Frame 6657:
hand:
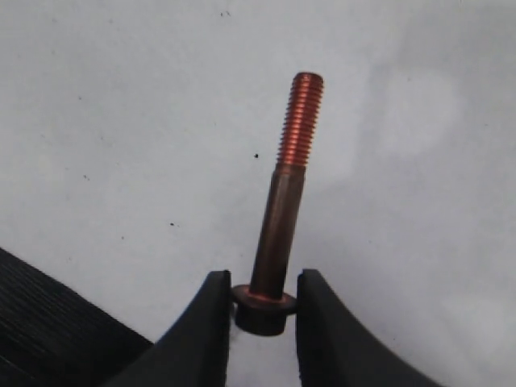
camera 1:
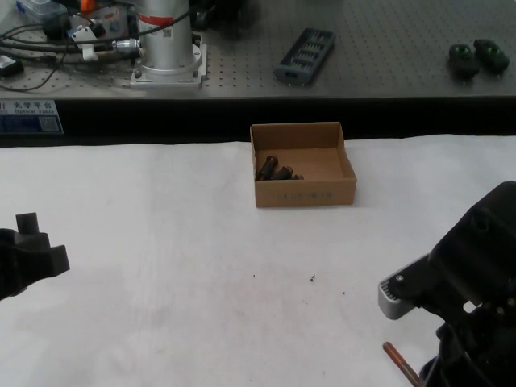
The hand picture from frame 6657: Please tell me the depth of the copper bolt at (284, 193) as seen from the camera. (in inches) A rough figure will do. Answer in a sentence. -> That's 4 inches.
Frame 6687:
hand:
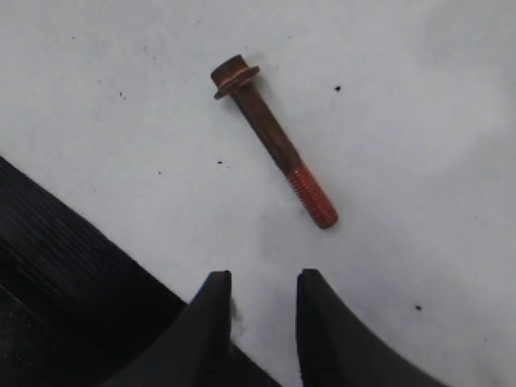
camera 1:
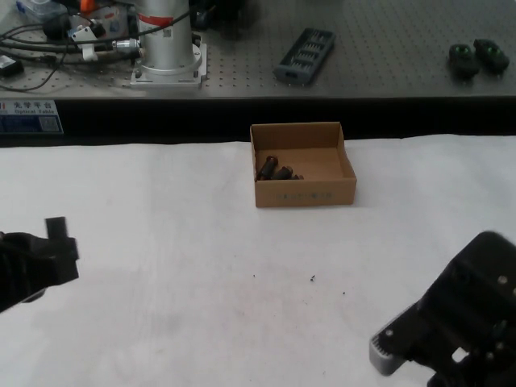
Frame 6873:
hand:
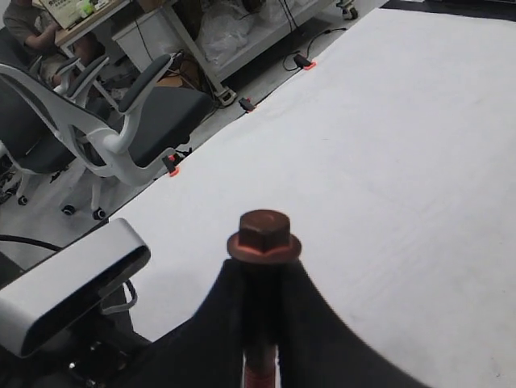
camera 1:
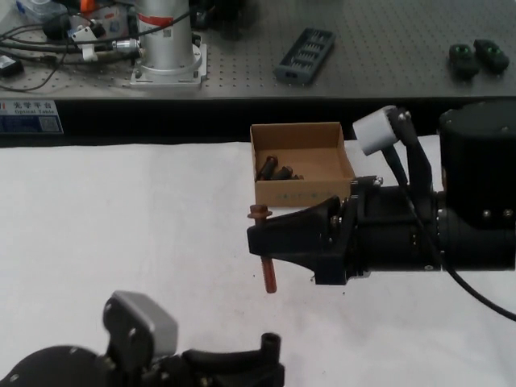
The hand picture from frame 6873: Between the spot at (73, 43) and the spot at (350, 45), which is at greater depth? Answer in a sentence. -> It's the spot at (73, 43).
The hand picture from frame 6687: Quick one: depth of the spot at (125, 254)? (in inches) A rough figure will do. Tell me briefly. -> Roughly 7 inches from the viewpoint.
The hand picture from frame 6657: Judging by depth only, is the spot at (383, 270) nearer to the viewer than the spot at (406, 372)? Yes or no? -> No.
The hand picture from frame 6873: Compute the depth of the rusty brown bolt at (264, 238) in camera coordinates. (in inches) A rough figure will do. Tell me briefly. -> 4 inches, roughly.
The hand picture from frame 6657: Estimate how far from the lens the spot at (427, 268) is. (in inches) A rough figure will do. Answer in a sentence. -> It's roughly 8 inches from the lens.
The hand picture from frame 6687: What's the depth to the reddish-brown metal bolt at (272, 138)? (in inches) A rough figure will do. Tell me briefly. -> 6 inches or so.
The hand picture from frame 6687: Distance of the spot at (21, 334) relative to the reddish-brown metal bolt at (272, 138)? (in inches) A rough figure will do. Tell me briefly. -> Straight line: 6 inches.
